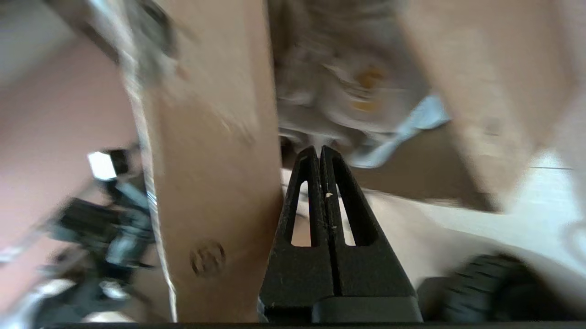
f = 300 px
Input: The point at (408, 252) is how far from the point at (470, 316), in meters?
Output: ~0.310 meters
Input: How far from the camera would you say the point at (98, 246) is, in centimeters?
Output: ~40.6 centimeters
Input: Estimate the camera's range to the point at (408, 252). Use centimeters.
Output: ~71.8 centimeters
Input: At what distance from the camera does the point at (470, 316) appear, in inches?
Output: ~16.1 inches
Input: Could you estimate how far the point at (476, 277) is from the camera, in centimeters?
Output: ~42.8 centimeters
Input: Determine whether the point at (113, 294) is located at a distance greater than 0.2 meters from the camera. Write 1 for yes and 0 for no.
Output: 1
